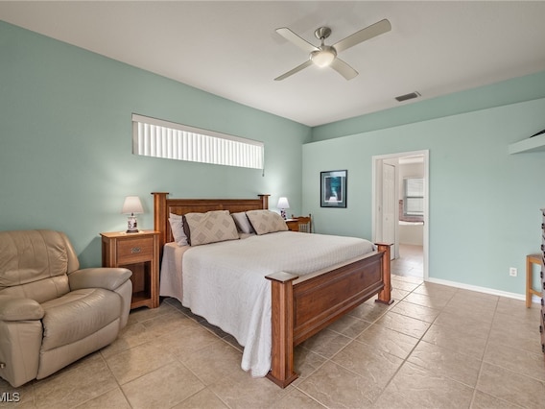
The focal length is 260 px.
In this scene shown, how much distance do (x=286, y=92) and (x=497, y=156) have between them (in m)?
3.07

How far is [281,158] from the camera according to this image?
5412 millimetres

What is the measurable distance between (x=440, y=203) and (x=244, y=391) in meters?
3.88

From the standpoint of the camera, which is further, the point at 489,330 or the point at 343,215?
the point at 343,215

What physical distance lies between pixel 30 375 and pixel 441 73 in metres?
5.18

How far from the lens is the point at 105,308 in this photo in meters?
2.05

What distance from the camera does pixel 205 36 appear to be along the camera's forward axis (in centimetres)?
266

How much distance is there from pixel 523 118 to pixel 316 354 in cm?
392

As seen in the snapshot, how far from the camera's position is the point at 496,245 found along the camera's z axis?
12.2ft

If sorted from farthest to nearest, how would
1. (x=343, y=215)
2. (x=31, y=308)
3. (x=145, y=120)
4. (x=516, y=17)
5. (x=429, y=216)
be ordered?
(x=343, y=215)
(x=429, y=216)
(x=145, y=120)
(x=516, y=17)
(x=31, y=308)

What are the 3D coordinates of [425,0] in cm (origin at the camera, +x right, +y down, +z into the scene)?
(127, -170, 225)

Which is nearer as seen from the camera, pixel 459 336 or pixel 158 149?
pixel 459 336

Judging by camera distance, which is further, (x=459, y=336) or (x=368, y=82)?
(x=368, y=82)

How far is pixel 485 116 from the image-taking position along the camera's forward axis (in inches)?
148

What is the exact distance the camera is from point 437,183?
4204 millimetres

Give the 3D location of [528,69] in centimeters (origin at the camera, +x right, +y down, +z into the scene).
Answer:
(331, -175, 357)

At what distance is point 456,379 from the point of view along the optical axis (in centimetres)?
195

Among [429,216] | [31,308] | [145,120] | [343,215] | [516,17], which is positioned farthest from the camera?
[343,215]

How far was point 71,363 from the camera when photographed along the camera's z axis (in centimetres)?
197

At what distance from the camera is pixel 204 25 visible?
2.49 meters

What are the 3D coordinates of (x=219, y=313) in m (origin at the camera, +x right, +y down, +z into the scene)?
(-0.49, 0.98, 2.36)

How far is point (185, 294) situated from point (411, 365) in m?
2.17

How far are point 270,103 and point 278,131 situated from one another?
0.83 m
